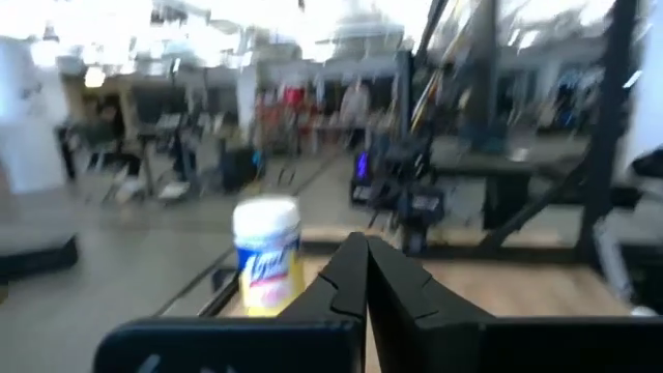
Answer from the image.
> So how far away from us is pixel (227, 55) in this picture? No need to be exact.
440 centimeters, roughly.
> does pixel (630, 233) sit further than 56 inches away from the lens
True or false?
False
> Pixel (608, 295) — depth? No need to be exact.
About 49 centimeters from the camera.
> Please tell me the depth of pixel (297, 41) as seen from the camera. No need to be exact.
It's about 428 centimeters away.
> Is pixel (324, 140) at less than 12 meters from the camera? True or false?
True
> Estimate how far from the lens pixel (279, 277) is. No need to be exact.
46 centimeters or so.
